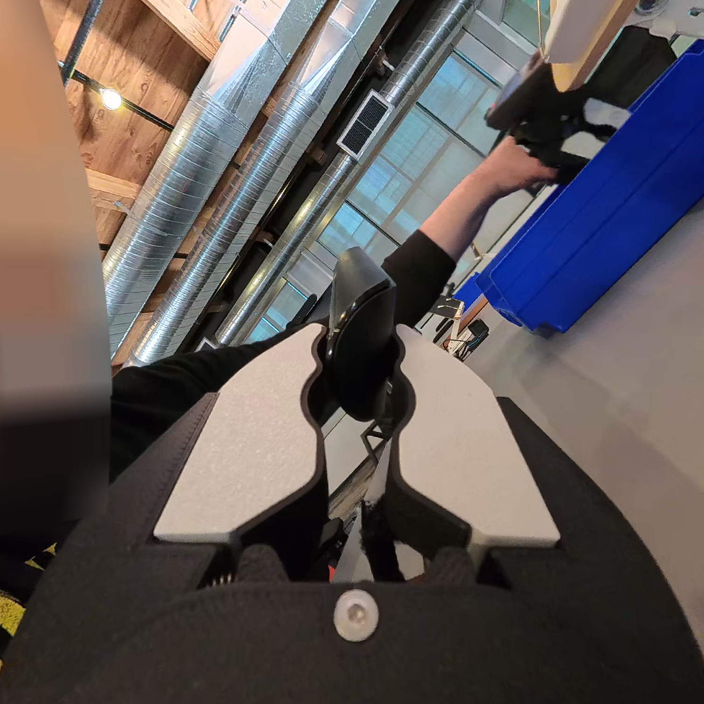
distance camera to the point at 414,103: 195.9in
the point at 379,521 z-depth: 7.8in
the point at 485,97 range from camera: 186.2in
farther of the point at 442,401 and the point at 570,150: the point at 570,150
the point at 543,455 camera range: 3.0in
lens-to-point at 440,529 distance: 2.6in
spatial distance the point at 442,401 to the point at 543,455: 1.0in
